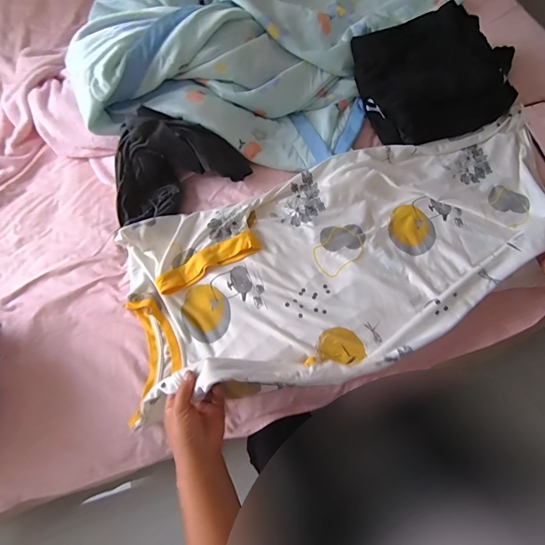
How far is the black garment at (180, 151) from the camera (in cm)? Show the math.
Endpoints: (114, 168), (252, 169)
True span: about 26.2 cm
Apparent span = sqrt((252 - 114)^2 + (169 - 168)^2) = 138 px
Focal length: about 350 px
Depth = focal length * true span / apparent span = 350 * 26.2 / 138 = 66.4 cm
